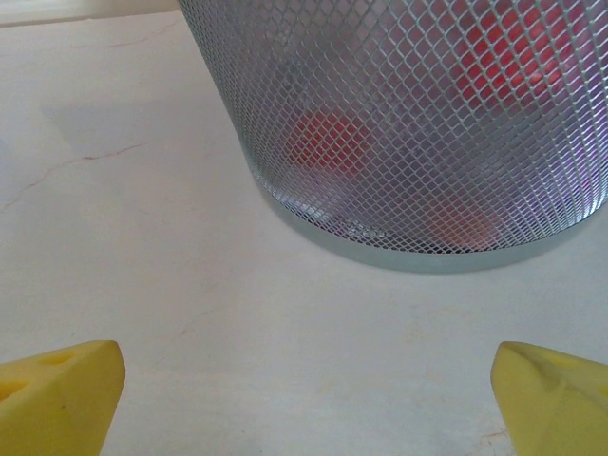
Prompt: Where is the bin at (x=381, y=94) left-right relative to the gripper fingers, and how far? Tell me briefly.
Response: 0.8 inches to the right, more or less.

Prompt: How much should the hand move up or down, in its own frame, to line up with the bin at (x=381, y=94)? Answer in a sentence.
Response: You need 2.3 inches up.

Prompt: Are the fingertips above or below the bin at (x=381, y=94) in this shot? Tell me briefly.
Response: The fingertips appear below the bin at (x=381, y=94) in the shot.

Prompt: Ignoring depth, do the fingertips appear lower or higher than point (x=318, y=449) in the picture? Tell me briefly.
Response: The fingertips are higher in the picture.

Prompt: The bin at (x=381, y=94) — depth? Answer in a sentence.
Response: I'd estimate 4.0 inches.

